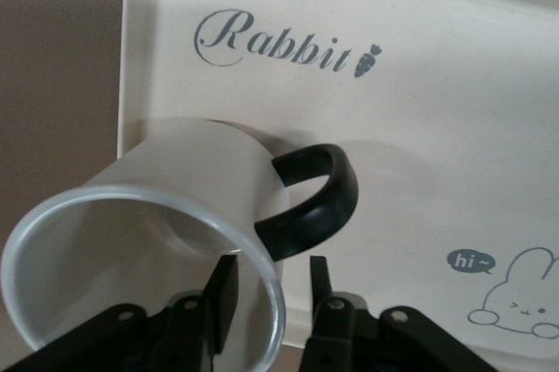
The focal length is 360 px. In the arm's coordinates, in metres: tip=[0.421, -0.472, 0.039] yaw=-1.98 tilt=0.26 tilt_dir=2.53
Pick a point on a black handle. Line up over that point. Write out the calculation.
Black handle: pixel (292, 232)
Where the gripper would land: (271, 289)
Offset right in the picture ≈ 0.013 m
Offset up in the picture ≈ 0.051 m
Picture right, in the arm's axes = (cos(yaw), sin(yaw)) = (cos(-1.98), sin(-1.98)) = (-0.398, -0.917)
Picture up, in the arm's axes = (-sin(yaw), cos(yaw)) = (0.917, -0.398)
Move = offset right × picture right + offset up × picture up = 0.013 × (-0.398, -0.917) + 0.051 × (0.917, -0.398) = (0.042, -0.032) m
Target = tip + move = (0.421, -0.472) + (0.042, -0.032) = (0.463, -0.504) m
Length of the move = √(0.042² + (-0.032)²) = 0.053 m
Lined up already (within 0.02 m)? 0.053 ≥ 0.02, so no
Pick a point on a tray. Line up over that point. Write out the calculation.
Tray: pixel (443, 72)
Where the gripper would land: (271, 289)
Offset right in the picture ≈ 0.080 m
Offset up in the picture ≈ 0.091 m
Picture right, in the arm's axes = (cos(yaw), sin(yaw)) = (cos(-1.98), sin(-1.98)) = (-0.398, -0.917)
Picture up, in the arm's axes = (-sin(yaw), cos(yaw)) = (0.917, -0.398)
Move = offset right × picture right + offset up × picture up = 0.080 × (-0.398, -0.917) + 0.091 × (0.917, -0.398) = (0.052, -0.110) m
Target = tip + move = (0.421, -0.472) + (0.052, -0.110) = (0.473, -0.582) m
Length of the move = √(0.052² + (-0.110)²) = 0.122 m
Lined up already (within 0.02 m)? 0.122 ≥ 0.02, so no
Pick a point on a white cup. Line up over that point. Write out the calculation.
White cup: pixel (139, 237)
Where the gripper would land: (271, 289)
Offset right in the picture ≈ -0.070 m
Offset up in the picture ≈ 0.013 m
Picture right, in the arm's axes = (cos(yaw), sin(yaw)) = (cos(-1.98), sin(-1.98)) = (-0.398, -0.917)
Picture up, in the arm's axes = (-sin(yaw), cos(yaw)) = (0.917, -0.398)
Move = offset right × picture right + offset up × picture up = -0.070 × (-0.398, -0.917) + 0.013 × (0.917, -0.398) = (0.040, 0.059) m
Target = tip + move = (0.421, -0.472) + (0.040, 0.059) = (0.461, -0.413) m
Length of the move = √(0.040² + 0.059²) = 0.071 m
Lined up already (within 0.02 m)? 0.071 ≥ 0.02, so no
